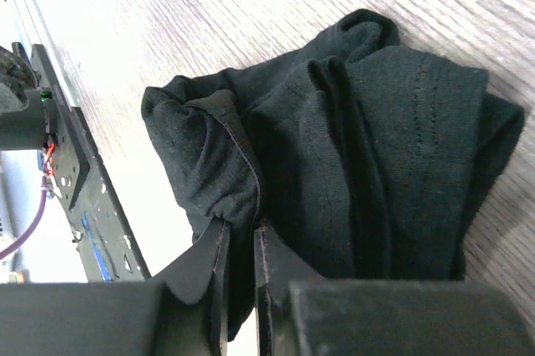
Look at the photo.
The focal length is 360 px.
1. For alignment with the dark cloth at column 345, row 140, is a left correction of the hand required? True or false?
false
